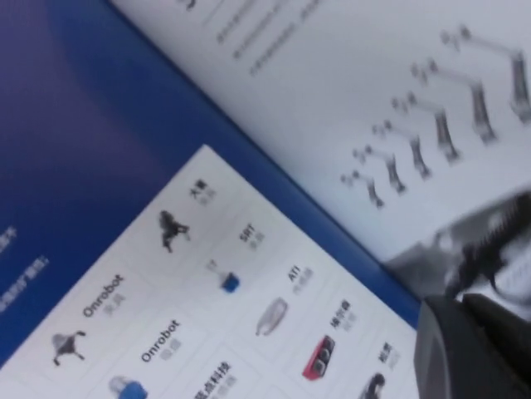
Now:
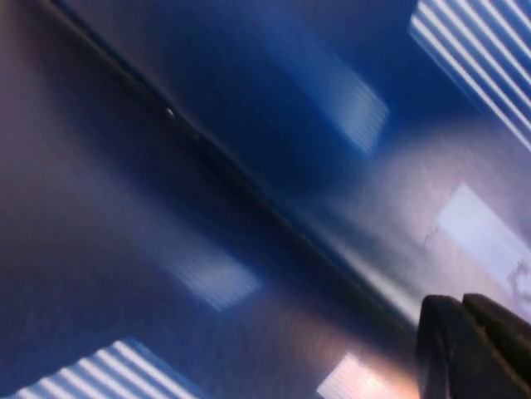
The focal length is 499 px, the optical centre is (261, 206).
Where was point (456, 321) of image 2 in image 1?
on the gripper
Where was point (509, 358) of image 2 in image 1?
on the gripper
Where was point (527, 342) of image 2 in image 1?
on the gripper
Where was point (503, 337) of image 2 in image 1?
on the gripper
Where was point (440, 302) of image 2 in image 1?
on the gripper
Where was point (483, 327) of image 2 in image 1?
on the gripper
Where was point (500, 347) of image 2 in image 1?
on the gripper
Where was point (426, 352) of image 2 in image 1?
on the gripper
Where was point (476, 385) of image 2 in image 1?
on the gripper
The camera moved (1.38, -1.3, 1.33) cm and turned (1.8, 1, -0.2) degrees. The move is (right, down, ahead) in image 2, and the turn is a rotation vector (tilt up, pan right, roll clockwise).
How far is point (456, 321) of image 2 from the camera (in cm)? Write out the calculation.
Match in image 1: it moves with the camera, so can't triangulate
Depth by eye ≈ 9.6 cm
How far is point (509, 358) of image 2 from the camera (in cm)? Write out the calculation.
Match in image 1: it moves with the camera, so can't triangulate
Depth by eye ≈ 8.8 cm
